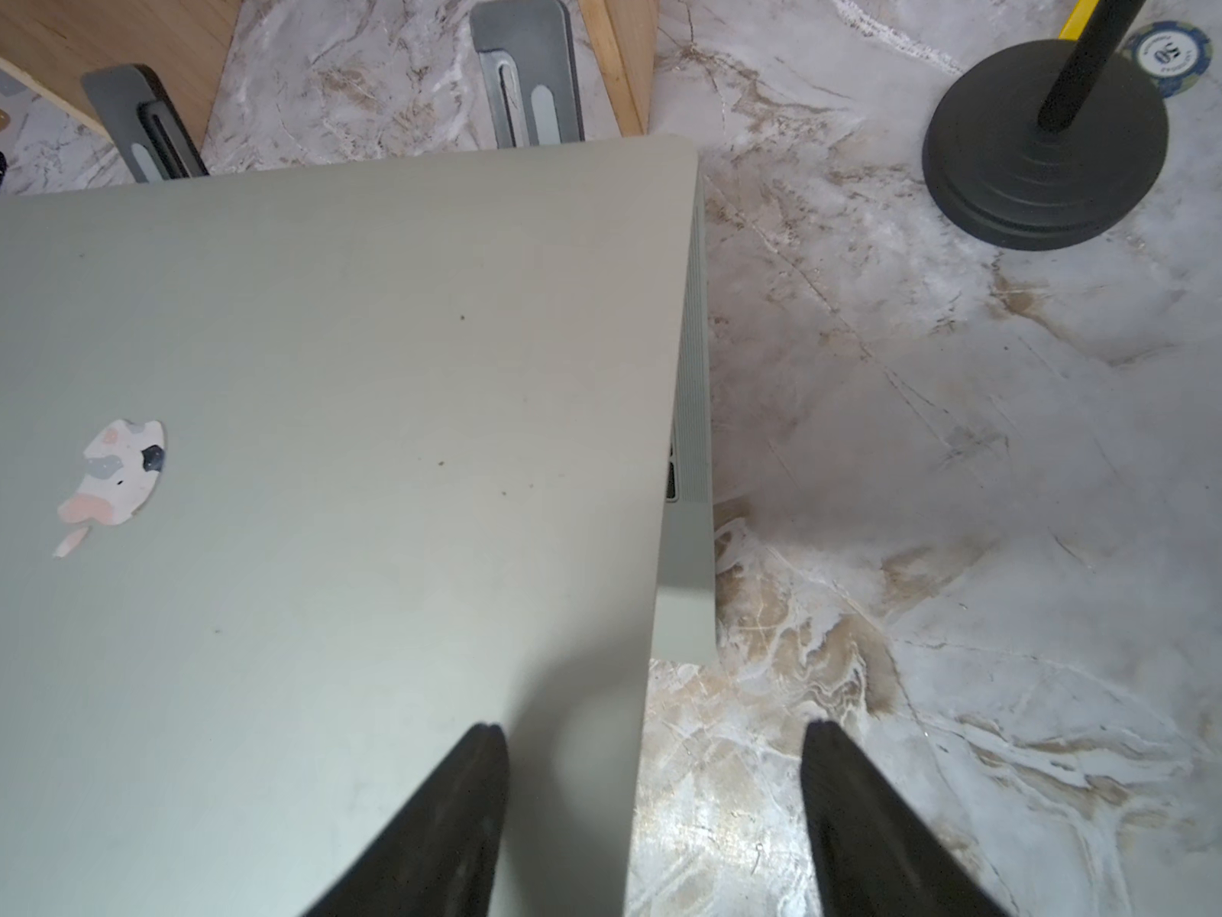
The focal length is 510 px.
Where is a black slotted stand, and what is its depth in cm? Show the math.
Position in the image: (1047, 131)
Endpoints: (1012, 46), (1104, 231)
Size in the image = √((1104 − 1012)² + (231 − 46)²) = 207 px
True size ≈ 11.1 cm
Distance = focal length × true size ÷ size in the image = 510 × 11.1 ÷ 207 = 27.3 cm
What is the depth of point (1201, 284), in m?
0.256
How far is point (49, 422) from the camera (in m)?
0.153
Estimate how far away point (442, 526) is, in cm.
11.9
